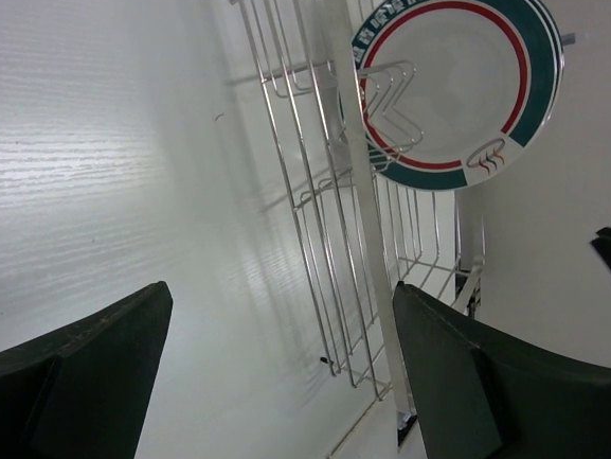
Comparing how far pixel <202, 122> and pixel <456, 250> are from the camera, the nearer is pixel <202, 122>.
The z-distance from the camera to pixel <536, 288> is 978 mm.
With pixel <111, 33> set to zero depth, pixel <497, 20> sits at 157 mm.
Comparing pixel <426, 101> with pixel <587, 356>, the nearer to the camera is pixel <426, 101>.
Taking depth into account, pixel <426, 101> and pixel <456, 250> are 494 mm apart.
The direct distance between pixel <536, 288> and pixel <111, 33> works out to 1020 mm.
